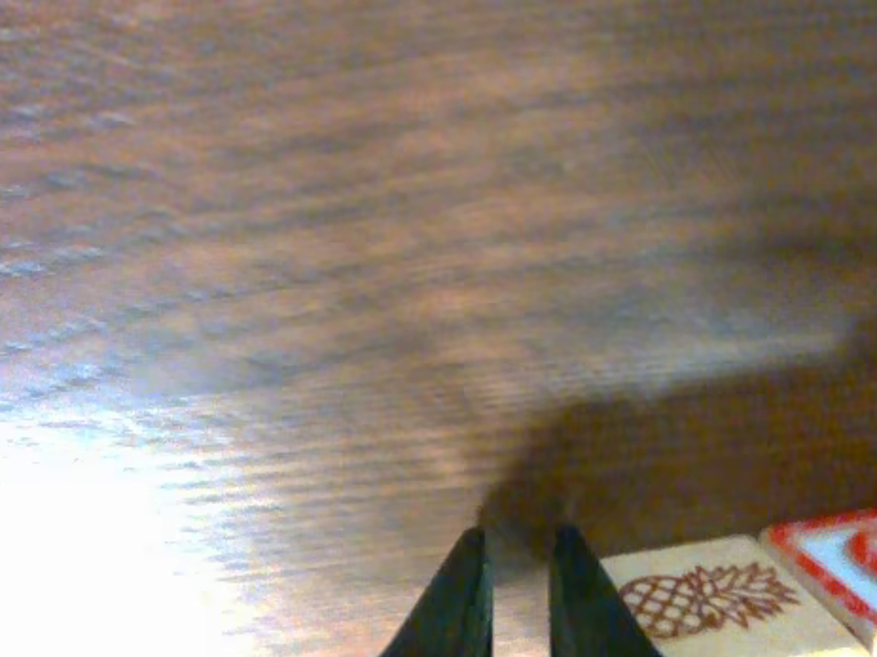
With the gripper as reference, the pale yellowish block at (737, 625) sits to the right.
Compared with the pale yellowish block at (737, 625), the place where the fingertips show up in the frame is higher.
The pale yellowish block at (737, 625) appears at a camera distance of 8.4 centimetres.
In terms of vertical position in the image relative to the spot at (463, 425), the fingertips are further down.
